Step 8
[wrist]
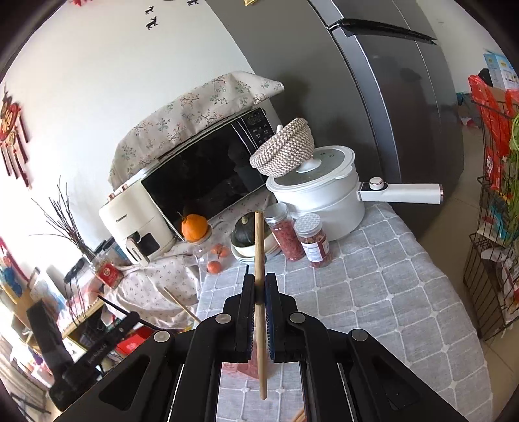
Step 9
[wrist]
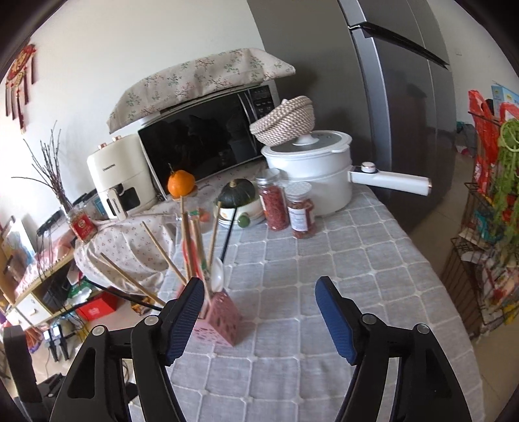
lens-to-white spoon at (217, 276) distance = 10 inches
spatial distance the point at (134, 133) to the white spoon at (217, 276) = 25 inches
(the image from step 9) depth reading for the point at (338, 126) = 23 inches
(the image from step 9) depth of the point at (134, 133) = 22 inches
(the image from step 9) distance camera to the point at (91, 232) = 23 inches
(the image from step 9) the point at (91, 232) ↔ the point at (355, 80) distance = 42 inches
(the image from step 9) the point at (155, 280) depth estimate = 27 inches
